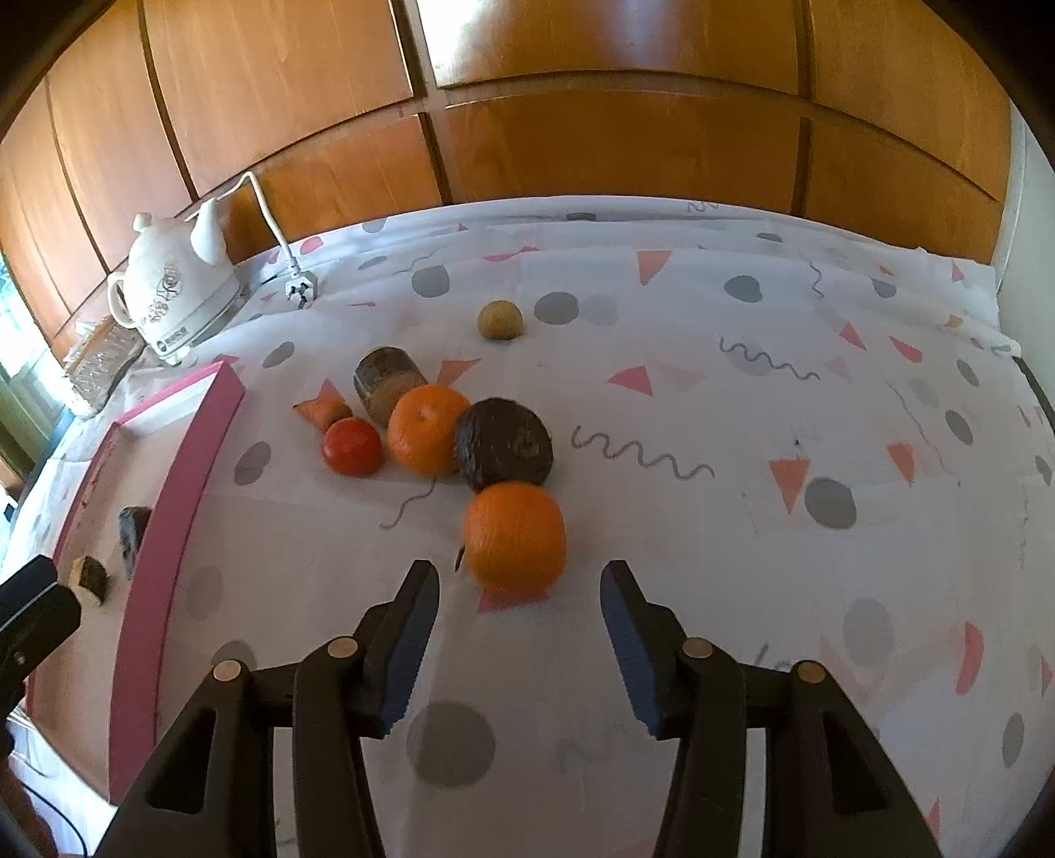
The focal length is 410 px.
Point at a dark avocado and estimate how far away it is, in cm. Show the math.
Location: (503, 442)
Edge pixels: (455, 448), (550, 438)
Apparent size = √((550 - 455)² + (448 - 438)²) = 96 px
True size ≈ 3.9 cm
Distance = focal length × true size / apparent size = 410 × 3.9 / 96 = 16.7 cm
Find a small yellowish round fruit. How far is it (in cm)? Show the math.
Location: (500, 320)
Edge pixels: (477, 320), (522, 320)
Apparent size = 522 - 477 = 45 px
True size ≈ 2.7 cm
Distance = focal length × true size / apparent size = 410 × 2.7 / 45 = 24.6 cm
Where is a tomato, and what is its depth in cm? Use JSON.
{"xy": [353, 451], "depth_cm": 17.7}
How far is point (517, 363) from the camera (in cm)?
22.8
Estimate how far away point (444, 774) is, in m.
0.102
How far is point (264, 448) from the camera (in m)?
0.208
